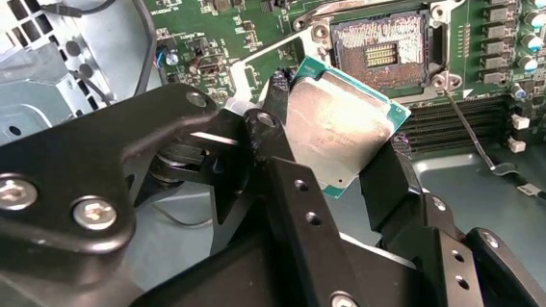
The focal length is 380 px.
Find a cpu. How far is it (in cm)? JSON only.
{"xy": [339, 123], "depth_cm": 14.1}
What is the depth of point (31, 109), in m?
0.18
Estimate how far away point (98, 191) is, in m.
0.07
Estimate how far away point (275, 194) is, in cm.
8.4
